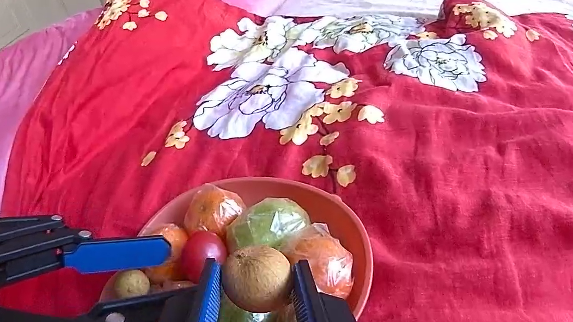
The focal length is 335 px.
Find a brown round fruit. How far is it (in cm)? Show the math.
Pixel: (257, 276)
Edge pixels: (257, 246), (257, 313)
Span in the image = 313 - 246 = 67 px
Real span ~ 2.5 cm
Distance = focal length * real span / span in the image = 335 * 2.5 / 67 = 12.5 cm
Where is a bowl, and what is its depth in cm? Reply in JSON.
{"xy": [361, 248], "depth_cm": 16.2}
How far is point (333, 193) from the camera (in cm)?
21.3
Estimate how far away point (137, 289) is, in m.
0.177
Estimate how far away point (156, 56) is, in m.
0.395
